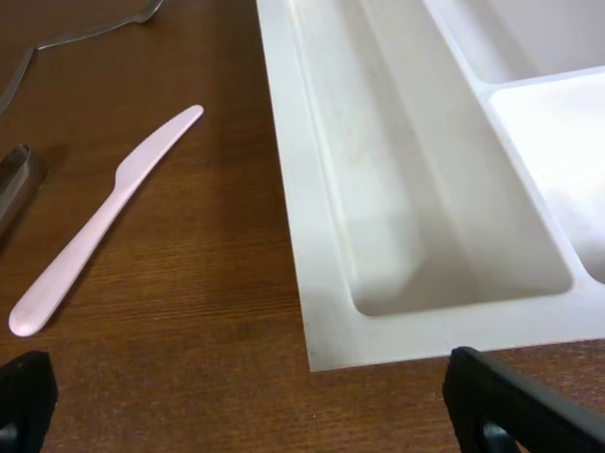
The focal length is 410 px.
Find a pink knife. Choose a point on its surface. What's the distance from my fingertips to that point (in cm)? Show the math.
Where the fingertips would meet: pixel (249, 371), depth ≈ 9.5 cm
Pink knife: pixel (41, 300), depth ≈ 21.8 cm
Ahead = object depth − fingertip depth = 21.8 − 9.5 = 12.3 cm
Right of the fingertips ≈ -11.2 cm
Down from the fingertips ≈ 0.6 cm
Total distance = √(ahead² + right² + down²) = √(12.3² + (-11.2)² + 0.6²) = 16.6 cm
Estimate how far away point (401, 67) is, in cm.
26.0
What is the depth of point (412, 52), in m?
0.25
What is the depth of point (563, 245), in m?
0.15
